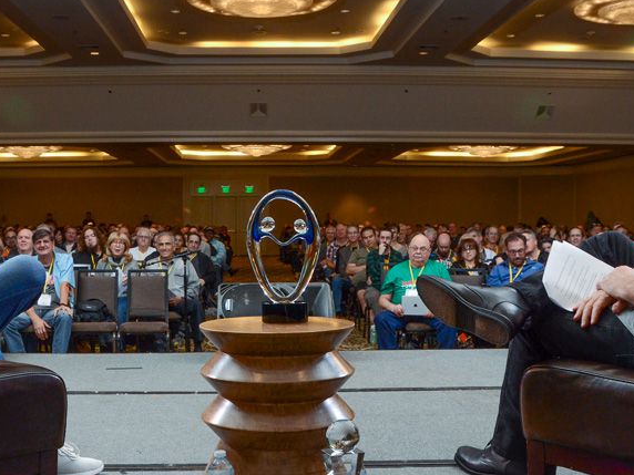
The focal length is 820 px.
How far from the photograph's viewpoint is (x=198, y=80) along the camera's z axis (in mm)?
12931

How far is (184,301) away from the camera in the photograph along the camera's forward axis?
6407 mm

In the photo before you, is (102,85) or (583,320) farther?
(102,85)

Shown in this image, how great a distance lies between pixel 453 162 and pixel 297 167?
13.1 feet

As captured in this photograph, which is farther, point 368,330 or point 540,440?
point 368,330

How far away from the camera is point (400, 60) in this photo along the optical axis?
41.2 feet

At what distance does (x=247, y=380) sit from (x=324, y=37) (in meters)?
10.8

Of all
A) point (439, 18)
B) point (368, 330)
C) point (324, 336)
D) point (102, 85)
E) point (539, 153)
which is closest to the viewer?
point (324, 336)

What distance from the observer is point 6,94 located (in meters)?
13.0

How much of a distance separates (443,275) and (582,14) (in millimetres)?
6342

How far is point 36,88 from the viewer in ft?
42.6

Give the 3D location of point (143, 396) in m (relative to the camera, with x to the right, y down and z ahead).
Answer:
(-0.75, 0.69, 3.49)

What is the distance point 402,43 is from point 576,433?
10.1m

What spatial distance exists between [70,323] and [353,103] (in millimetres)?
8549

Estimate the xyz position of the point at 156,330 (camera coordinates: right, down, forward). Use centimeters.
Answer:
(-115, 67, 580)

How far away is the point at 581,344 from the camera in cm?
213

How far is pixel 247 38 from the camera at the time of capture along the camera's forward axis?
12.1 metres

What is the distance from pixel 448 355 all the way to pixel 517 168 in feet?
58.3

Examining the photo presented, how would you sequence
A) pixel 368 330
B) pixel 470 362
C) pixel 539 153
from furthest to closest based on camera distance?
pixel 539 153, pixel 368 330, pixel 470 362

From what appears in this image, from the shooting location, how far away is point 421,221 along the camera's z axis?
877 inches

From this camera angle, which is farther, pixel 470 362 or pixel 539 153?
pixel 539 153

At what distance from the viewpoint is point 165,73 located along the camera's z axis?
12792mm

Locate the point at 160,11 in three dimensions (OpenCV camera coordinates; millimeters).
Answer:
(-2031, -2925, 10536)
